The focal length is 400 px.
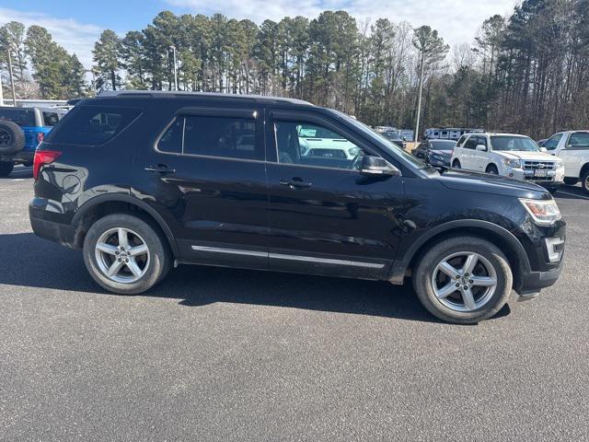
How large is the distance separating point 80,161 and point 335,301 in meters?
2.92

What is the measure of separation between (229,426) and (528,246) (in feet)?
9.40

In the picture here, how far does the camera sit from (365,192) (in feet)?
11.5

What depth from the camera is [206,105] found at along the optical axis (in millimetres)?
3861

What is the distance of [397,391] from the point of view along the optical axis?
2.66m

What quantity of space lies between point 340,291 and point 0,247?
460 cm

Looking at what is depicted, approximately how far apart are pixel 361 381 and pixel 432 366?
60 cm

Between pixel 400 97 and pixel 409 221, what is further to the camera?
pixel 400 97

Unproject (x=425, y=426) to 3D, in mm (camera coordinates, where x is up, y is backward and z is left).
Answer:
(-1220, -2348, -778)

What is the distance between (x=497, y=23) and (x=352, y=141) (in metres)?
60.0

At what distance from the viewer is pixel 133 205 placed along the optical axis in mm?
3994

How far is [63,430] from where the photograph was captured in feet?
7.31

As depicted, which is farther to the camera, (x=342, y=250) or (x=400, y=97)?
(x=400, y=97)

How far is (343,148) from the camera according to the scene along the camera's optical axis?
3.71m

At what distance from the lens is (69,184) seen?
13.1 feet

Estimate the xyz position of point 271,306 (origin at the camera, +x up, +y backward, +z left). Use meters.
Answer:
(-0.83, -3.88, 0.23)

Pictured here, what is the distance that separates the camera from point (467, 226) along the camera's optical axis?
3.50 meters

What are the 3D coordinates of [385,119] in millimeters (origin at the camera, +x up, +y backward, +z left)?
(16294, -63438, -14525)

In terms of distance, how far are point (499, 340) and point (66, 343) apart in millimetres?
3539

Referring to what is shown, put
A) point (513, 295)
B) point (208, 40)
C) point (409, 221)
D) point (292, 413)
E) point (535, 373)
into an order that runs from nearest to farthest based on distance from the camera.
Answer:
1. point (292, 413)
2. point (535, 373)
3. point (409, 221)
4. point (513, 295)
5. point (208, 40)

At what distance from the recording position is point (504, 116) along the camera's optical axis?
153ft

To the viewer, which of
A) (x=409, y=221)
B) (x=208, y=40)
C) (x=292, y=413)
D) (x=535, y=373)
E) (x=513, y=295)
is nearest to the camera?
(x=292, y=413)

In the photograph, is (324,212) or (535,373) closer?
(535,373)
